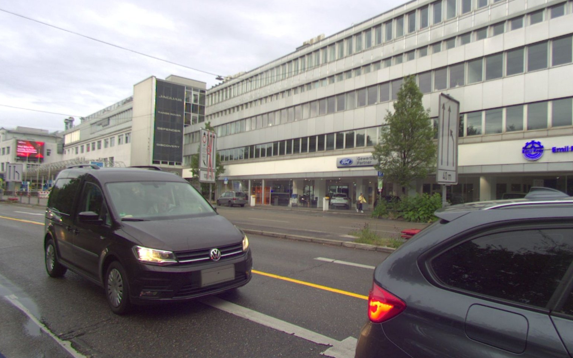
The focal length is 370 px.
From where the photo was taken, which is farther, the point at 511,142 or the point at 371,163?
the point at 371,163

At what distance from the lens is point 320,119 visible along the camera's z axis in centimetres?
3636

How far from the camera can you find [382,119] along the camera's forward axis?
3048cm

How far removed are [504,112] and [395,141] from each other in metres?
8.99

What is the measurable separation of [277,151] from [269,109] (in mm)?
8776

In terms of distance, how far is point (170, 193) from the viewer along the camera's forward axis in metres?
6.46

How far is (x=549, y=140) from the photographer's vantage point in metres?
21.0

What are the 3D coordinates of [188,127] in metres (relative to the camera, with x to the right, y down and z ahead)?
(-15.71, -8.01, 60.64)

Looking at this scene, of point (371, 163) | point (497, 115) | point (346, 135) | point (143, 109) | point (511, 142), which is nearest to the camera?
point (511, 142)

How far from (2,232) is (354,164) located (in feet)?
82.5

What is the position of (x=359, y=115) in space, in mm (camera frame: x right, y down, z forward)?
(6375, -5393, 32375)

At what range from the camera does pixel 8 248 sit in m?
9.39

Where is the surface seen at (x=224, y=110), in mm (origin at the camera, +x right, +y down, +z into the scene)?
(-9743, -10485, 59635)

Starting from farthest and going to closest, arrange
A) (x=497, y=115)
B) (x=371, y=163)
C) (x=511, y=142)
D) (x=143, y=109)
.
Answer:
(x=143, y=109)
(x=371, y=163)
(x=497, y=115)
(x=511, y=142)

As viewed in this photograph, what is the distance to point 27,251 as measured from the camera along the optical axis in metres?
8.66

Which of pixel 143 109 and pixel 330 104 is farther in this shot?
pixel 143 109

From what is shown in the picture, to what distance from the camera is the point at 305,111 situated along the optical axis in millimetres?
39553

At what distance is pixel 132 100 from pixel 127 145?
787 cm

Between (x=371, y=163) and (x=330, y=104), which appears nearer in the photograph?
(x=371, y=163)

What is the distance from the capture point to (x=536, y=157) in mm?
21391

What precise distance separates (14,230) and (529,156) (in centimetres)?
2526

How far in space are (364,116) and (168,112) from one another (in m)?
39.3

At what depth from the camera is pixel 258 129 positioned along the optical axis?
4550 cm
